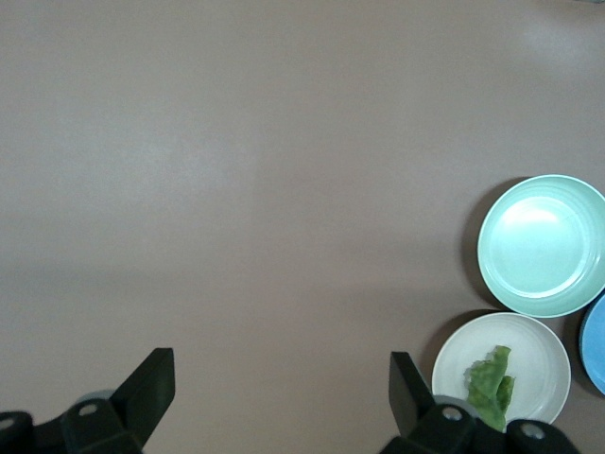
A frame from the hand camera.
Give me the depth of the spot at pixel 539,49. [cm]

50 cm

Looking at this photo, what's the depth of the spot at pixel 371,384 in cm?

53 cm

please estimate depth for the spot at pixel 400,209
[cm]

51 cm

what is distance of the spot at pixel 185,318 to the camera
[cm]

52 cm

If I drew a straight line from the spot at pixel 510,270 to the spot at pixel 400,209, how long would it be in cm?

18 cm

